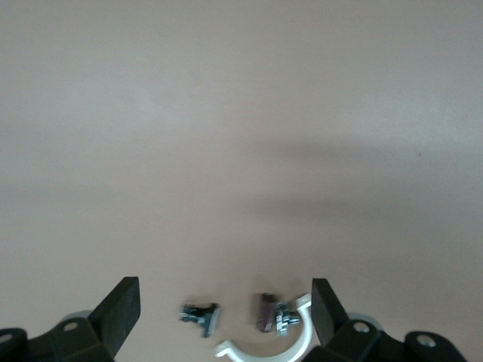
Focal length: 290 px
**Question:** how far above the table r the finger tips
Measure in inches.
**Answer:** I'd estimate 13.0 inches.

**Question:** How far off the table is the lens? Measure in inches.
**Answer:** The camera is at 18.9 inches.

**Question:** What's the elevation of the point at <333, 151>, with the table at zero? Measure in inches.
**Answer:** Its height is 0.0 inches.

